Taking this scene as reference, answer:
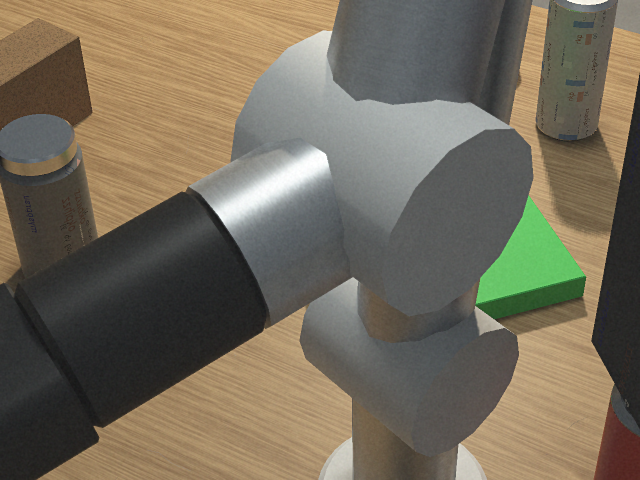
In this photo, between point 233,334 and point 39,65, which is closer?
point 233,334

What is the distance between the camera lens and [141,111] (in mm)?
1109

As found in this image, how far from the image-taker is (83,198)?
904 mm

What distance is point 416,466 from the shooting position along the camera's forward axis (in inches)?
27.52

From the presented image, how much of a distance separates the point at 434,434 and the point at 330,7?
66.5 cm

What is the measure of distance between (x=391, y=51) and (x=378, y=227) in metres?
0.065

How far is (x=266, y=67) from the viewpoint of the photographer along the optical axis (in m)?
1.155

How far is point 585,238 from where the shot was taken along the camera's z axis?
97.5cm

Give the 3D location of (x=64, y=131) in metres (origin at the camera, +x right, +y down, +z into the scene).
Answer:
(-0.179, -0.076, 0.881)

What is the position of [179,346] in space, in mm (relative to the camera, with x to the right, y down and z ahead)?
(-49, 37, 441)

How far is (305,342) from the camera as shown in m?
0.679

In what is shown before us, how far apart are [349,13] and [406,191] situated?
7.6cm

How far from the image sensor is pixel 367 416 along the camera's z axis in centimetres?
68.4

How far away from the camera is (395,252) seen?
0.445m

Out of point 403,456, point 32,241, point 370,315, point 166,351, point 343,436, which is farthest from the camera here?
point 32,241

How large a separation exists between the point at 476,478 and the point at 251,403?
173mm

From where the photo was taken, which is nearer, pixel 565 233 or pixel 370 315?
pixel 370 315
